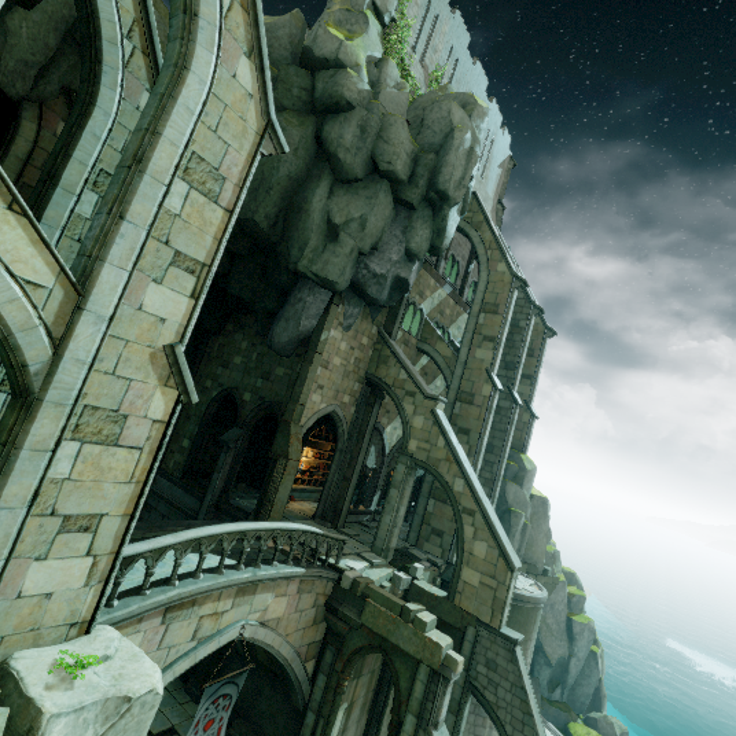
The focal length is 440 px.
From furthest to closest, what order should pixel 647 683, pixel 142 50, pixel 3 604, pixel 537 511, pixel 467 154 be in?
pixel 647 683 → pixel 537 511 → pixel 467 154 → pixel 142 50 → pixel 3 604

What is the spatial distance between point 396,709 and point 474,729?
376 inches

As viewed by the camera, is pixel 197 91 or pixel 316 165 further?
pixel 316 165

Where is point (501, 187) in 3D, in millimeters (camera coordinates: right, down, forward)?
(11475, -15442, 36147)

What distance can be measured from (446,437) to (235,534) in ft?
33.6

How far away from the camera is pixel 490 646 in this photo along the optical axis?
1687cm

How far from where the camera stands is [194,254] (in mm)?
9285

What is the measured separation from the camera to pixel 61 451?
8.09 meters

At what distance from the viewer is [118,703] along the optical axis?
7830 millimetres

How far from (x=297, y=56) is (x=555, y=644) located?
124 ft

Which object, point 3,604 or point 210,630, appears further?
point 210,630

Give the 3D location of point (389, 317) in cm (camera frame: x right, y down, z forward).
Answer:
(122, -278, 2369)

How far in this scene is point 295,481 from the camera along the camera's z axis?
25916 millimetres

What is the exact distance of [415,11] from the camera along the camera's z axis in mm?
23140

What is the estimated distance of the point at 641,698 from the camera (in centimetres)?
7150

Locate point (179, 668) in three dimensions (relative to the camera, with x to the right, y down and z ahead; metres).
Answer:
(-4.68, 7.45, 11.64)

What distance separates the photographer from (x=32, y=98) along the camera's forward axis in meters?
14.3

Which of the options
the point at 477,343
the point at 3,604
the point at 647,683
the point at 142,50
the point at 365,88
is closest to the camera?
the point at 3,604

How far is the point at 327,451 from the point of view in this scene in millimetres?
27717

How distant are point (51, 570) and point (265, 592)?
22.3ft

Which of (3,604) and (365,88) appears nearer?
(3,604)

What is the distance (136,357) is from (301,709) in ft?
47.9

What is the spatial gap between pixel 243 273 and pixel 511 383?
17145 mm
